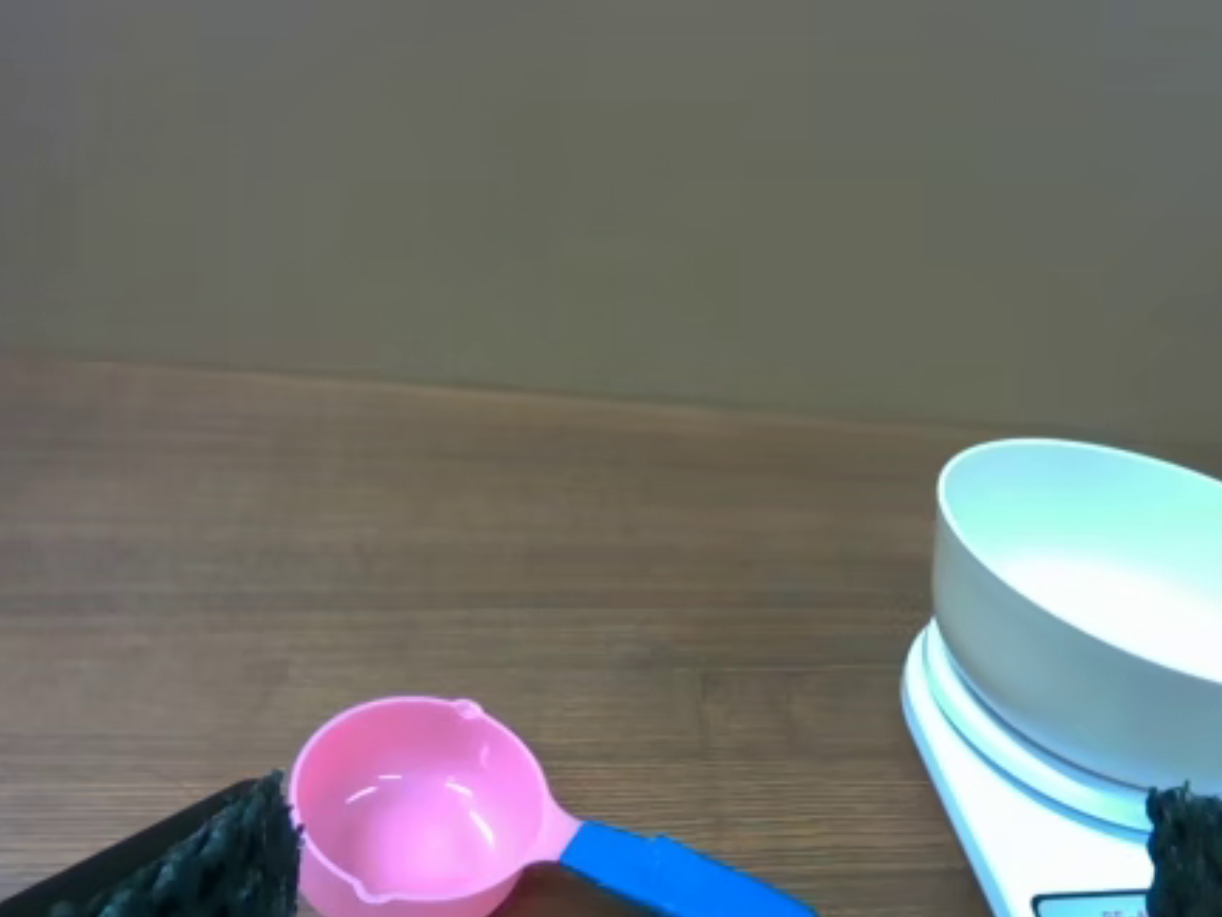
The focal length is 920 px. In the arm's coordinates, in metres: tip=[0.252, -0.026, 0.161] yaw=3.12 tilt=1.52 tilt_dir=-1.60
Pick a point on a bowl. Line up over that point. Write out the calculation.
Bowl: pixel (1178, 635)
Spot straight below the gripper: below the image
Error right in the image: about 0.204 m
Error up in the image: about 0.243 m
Image right, in the arm's axes = (cos(yaw), sin(yaw)) = (cos(3.12), sin(3.12)) = (-1.000, 0.022)
Image up, in the arm's axes = (-sin(yaw), cos(yaw)) = (-0.022, -1.000)
Move = error right * image right + error up * image up = 0.204 * (-1.000, 0.022) + 0.243 * (-0.022, -1.000) = (-0.209, -0.239) m
New position = tip + move = (0.252, -0.026) + (-0.209, -0.239) = (0.043, -0.265) m
Distance to move = sqrt((-0.209)^2 + (-0.239)^2) = 0.317 m
Lined up already (within 0.02 m)? 0.317 >= 0.02, so no
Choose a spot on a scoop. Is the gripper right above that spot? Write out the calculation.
Scoop: pixel (431, 816)
Spot straight below the gripper: below the image
Error right in the image: about -0.075 m
Error up in the image: about 0.140 m
Image right, in the arm's axes = (cos(yaw), sin(yaw)) = (cos(3.12), sin(3.12)) = (-1.000, 0.022)
Image up, in the arm's axes = (-sin(yaw), cos(yaw)) = (-0.022, -1.000)
Move = error right * image right + error up * image up = -0.075 * (-1.000, 0.022) + 0.140 * (-0.022, -1.000) = (0.072, -0.142) m
New position = tip + move = (0.252, -0.026) + (0.072, -0.142) = (0.324, -0.168) m
Distance to move = sqrt(0.072^2 + (-0.142)^2) = 0.159 m
Lined up (within 0.02 m)? 0.159 >= 0.02, so no
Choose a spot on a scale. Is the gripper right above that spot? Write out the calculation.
Scale: pixel (1053, 825)
Spot straight below the gripper: below the image
Error right in the image: about 0.130 m
Error up in the image: about 0.153 m
Image right, in the arm's axes = (cos(yaw), sin(yaw)) = (cos(3.12), sin(3.12)) = (-1.000, 0.022)
Image up, in the arm's axes = (-sin(yaw), cos(yaw)) = (-0.022, -1.000)
Move = error right * image right + error up * image up = 0.130 * (-1.000, 0.022) + 0.153 * (-0.022, -1.000) = (-0.133, -0.150) m
New position = tip + move = (0.252, -0.026) + (-0.133, -0.150) = (0.119, -0.176) m
Distance to move = sqrt((-0.133)^2 + (-0.150)^2) = 0.200 m
Lined up (within 0.02 m)? 0.200 >= 0.02, so no
